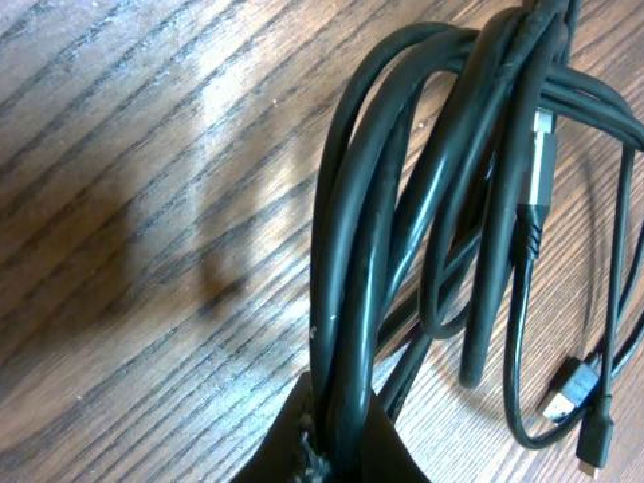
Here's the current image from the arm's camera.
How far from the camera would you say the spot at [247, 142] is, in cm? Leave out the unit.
10.8
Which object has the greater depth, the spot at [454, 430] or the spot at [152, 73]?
spot at [454, 430]
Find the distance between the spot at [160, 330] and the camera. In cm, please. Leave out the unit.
10.8
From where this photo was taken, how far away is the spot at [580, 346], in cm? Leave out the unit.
20.0
